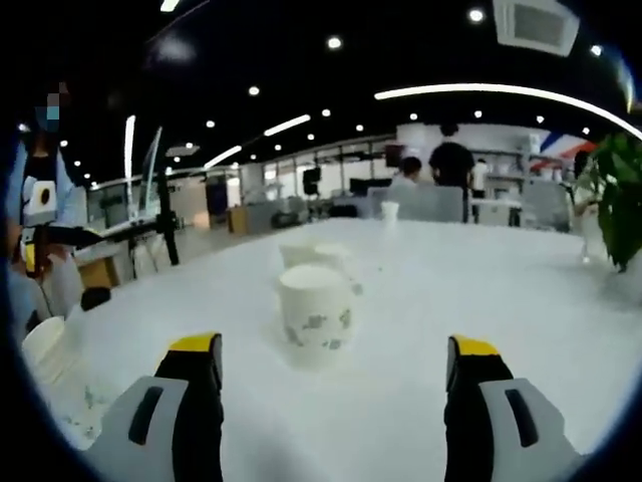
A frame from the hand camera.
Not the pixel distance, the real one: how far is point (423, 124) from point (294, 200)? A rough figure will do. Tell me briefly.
Looks like 400 centimetres.
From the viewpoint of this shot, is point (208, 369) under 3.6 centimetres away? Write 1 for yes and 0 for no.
0
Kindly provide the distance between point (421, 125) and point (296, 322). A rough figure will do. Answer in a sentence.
The distance is about 540 centimetres.
